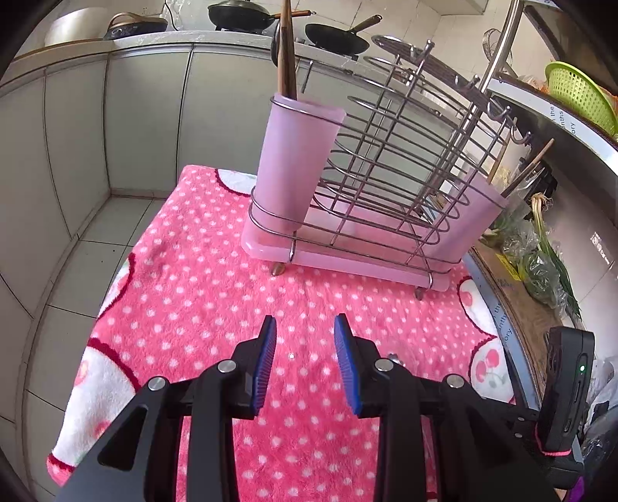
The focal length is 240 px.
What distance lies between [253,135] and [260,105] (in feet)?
0.417

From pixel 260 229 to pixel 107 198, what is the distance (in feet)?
3.803

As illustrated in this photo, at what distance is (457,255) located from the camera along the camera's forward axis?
0.828ft

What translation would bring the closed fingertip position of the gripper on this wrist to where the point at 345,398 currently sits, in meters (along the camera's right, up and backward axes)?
(0.033, -0.080, -0.045)

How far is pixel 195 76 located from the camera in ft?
1.921

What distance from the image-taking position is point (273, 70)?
24.86 inches

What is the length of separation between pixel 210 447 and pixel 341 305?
210 millimetres

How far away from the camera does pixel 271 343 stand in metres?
0.104

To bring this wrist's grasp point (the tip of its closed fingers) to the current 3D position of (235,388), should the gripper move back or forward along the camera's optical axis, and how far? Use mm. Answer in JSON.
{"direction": "back", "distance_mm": 61}

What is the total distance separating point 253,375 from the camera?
7.5cm

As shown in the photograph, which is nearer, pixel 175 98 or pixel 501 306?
pixel 501 306

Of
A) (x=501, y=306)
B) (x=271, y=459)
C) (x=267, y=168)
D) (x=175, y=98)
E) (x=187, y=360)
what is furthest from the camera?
(x=175, y=98)

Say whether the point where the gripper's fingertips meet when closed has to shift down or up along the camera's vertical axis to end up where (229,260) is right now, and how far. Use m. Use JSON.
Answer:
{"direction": "up", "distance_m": 0.036}

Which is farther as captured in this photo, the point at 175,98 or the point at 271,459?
the point at 175,98

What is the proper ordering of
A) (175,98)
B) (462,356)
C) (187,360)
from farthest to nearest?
(175,98) → (462,356) → (187,360)

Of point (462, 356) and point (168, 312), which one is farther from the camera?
point (462, 356)

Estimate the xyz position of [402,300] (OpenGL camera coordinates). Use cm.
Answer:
(11.9, -4.8, -27.7)

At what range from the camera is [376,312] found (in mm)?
250

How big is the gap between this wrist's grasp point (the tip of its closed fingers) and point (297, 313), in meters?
0.093

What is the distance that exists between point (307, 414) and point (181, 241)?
208mm

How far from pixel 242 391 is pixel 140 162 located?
1.111m

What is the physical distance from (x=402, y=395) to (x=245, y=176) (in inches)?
13.91

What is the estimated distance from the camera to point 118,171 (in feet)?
2.550

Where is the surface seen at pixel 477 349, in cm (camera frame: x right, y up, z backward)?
(23.6, -12.0, -24.8)

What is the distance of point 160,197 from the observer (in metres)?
0.944

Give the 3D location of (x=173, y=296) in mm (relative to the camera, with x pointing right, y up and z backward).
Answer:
(-119, -31, -188)

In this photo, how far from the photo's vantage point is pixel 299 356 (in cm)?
18.9
